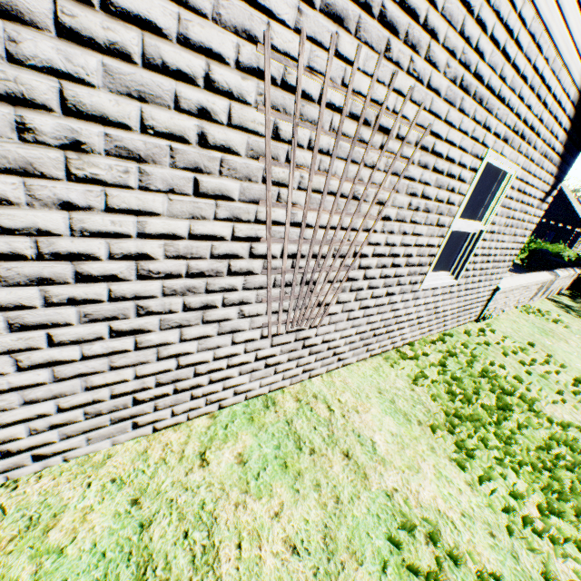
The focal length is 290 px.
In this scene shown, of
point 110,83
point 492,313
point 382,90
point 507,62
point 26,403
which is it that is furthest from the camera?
point 492,313

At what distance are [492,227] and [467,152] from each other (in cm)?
173

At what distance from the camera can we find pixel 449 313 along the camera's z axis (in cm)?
471

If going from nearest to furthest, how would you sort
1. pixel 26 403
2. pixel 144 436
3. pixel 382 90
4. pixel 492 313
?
pixel 26 403 < pixel 382 90 < pixel 144 436 < pixel 492 313

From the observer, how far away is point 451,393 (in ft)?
11.1

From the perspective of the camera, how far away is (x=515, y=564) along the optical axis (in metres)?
1.94

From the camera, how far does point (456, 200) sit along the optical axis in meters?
3.04

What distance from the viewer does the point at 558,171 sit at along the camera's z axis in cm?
440

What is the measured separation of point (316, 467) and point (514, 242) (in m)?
4.92

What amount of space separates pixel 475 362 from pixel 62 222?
4.78 meters

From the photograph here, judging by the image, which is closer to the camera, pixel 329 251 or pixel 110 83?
pixel 110 83

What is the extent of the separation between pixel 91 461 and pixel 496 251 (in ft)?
18.0

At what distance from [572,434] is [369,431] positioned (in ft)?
9.23

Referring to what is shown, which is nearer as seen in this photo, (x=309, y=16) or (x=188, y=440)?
(x=309, y=16)

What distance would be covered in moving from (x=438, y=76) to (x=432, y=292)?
8.33 ft

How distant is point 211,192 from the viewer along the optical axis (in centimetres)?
152

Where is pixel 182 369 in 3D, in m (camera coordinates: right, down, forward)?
(-0.74, 0.54, 1.99)

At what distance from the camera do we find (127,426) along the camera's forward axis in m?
1.96

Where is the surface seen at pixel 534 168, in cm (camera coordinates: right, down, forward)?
(320, -160, 381)

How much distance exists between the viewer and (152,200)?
138cm

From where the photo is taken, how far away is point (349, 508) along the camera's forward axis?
197cm

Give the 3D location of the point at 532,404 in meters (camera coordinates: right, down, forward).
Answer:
(2.84, 1.34, 3.41)

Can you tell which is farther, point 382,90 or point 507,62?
point 507,62
